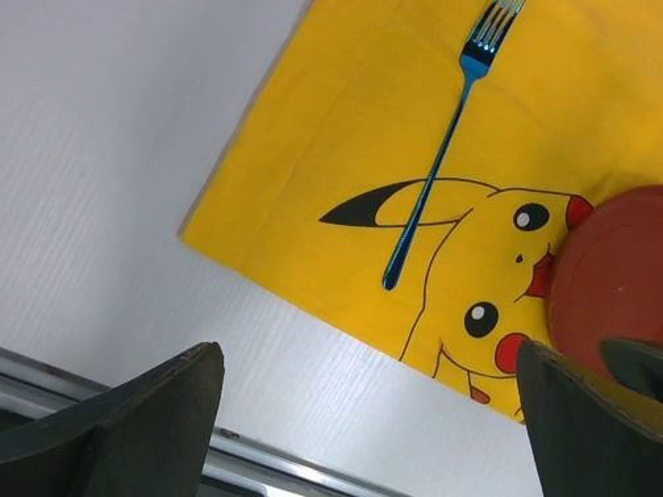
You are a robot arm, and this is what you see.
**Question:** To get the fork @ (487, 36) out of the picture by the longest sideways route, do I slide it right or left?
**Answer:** left

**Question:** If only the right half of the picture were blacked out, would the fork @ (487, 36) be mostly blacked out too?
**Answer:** yes

